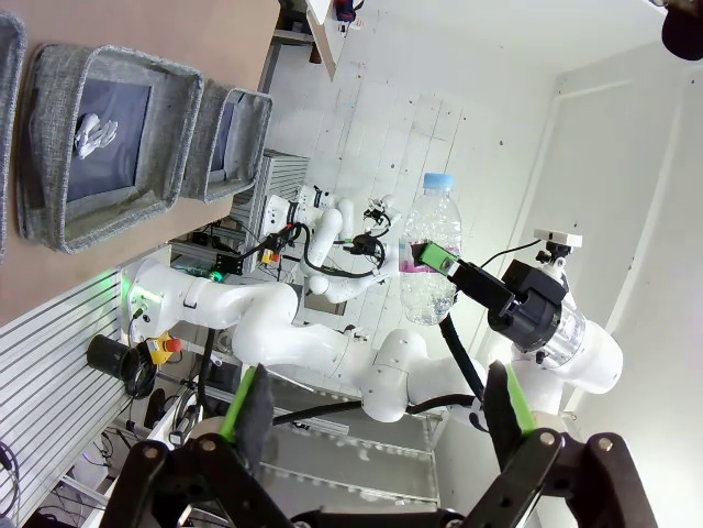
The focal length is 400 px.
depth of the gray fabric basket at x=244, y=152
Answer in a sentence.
The estimated depth of the gray fabric basket at x=244, y=152 from the camera is 91.6 cm.
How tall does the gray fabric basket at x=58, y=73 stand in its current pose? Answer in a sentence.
The gray fabric basket at x=58, y=73 stands 8.4 cm high.
